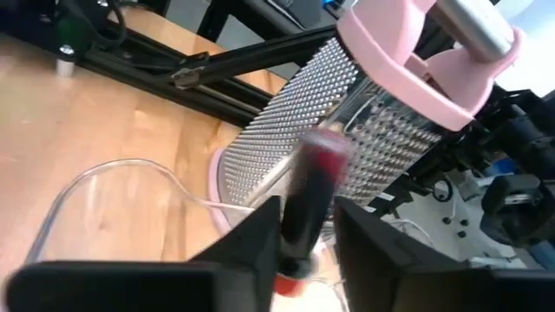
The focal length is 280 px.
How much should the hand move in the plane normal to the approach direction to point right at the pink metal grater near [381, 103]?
right by 5.3 cm, up by 2.8 cm
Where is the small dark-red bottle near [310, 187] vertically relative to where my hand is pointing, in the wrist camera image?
up by 1.4 cm
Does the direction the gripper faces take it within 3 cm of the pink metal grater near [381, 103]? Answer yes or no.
no
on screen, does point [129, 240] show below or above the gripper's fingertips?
below
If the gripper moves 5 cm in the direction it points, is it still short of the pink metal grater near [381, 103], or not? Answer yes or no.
yes
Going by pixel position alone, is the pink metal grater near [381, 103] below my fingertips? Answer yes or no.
no
